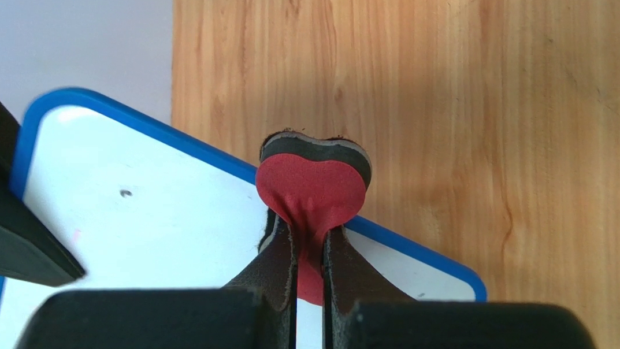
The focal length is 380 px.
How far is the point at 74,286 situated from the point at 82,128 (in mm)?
79

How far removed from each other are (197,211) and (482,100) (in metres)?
0.156

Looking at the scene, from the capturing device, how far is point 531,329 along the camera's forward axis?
34mm

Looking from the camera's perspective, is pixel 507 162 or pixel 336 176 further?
pixel 507 162

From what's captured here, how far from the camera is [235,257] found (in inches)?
6.53

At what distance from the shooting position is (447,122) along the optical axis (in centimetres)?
21.5

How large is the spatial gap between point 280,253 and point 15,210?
118 mm

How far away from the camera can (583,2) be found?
166 millimetres

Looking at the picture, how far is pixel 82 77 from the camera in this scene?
1.573 feet

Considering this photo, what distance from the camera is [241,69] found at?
15.45 inches

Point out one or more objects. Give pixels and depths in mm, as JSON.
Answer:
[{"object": "red heart-shaped eraser", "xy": [312, 184], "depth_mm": 119}]

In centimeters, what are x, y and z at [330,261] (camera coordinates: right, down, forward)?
(0.5, 2.3, 9.8)

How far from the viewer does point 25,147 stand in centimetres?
14.3

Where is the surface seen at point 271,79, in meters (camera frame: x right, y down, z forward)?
(-0.035, -0.088, 0.349)

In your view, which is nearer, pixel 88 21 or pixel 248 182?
pixel 248 182

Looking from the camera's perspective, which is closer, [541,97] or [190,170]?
[190,170]

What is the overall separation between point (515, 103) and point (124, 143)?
0.182 metres

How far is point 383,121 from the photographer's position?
0.250 metres
